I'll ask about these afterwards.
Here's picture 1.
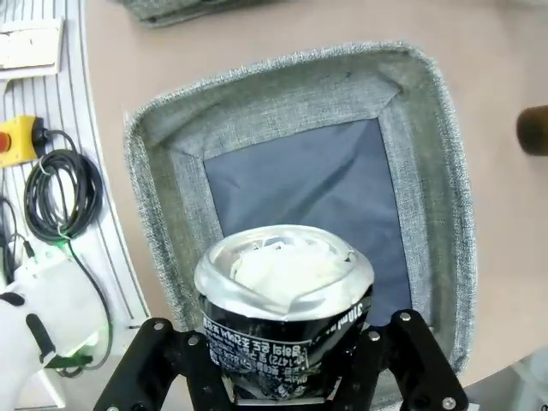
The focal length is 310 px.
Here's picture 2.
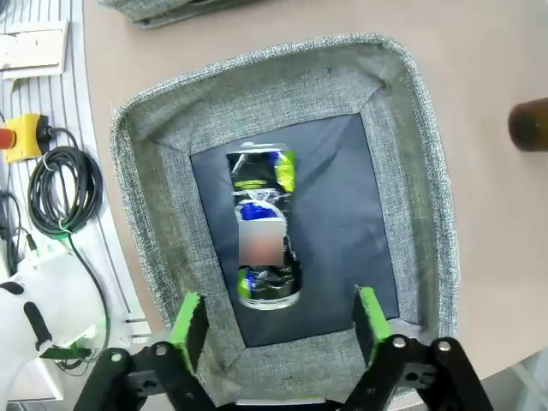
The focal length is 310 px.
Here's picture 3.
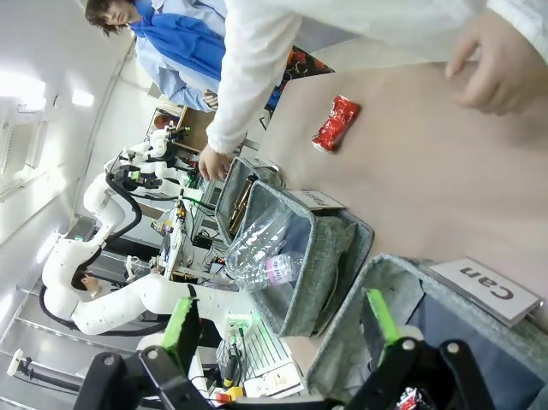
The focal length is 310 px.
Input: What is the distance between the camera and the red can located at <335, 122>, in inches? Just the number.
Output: 24.1
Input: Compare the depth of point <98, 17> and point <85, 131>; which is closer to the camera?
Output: point <98, 17>
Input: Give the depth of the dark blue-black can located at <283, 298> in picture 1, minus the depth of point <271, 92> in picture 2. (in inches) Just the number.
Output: -6.3
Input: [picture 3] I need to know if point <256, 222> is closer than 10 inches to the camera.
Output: no
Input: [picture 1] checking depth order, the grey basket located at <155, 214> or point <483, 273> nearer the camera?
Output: grey basket located at <155, 214>
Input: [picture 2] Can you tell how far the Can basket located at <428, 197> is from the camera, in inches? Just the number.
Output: 8.4
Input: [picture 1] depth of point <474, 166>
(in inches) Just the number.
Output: 10.4
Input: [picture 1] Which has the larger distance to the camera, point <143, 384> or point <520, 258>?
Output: point <520, 258>
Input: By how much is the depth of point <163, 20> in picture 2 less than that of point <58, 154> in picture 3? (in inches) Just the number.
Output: 133.7
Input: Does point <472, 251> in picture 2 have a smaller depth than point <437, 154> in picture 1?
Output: no
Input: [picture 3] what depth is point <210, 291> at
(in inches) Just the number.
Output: 40.8
